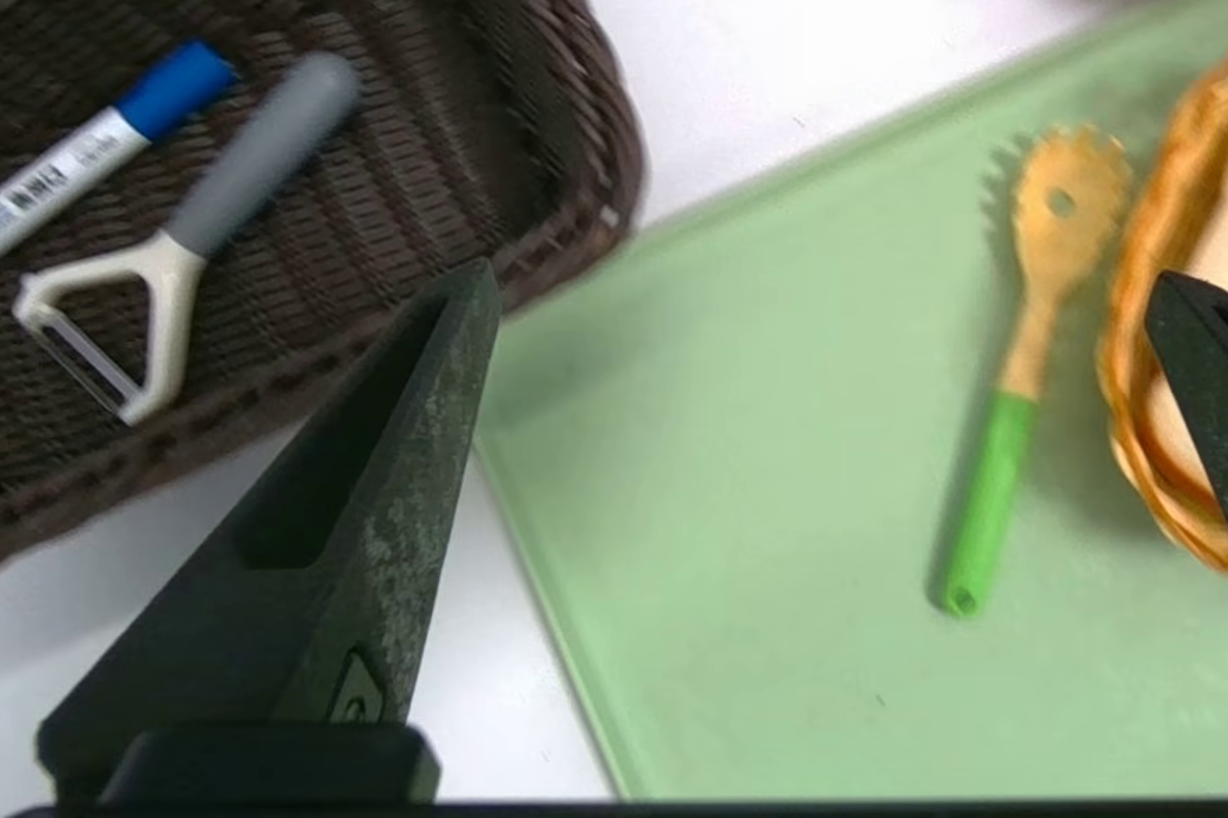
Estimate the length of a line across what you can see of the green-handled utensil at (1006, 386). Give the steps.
True span ≈ 16.0 cm
Edge pixels: (952, 548), (1092, 130)
Span in the image = √((1092 - 952)² + (548 - 130)²) = 441 px
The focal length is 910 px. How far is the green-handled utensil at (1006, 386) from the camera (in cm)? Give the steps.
Distance from the camera = focal length × true span / span in the image = 910 × 16.0 / 441 = 33.0 cm
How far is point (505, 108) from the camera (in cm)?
34.0
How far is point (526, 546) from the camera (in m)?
0.32
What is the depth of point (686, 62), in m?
0.35
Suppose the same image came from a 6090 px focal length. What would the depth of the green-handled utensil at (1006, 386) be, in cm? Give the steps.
Distance from the camera = focal length × true span / span in the image = 6090 × 16.0 / 441 = 221.0 cm
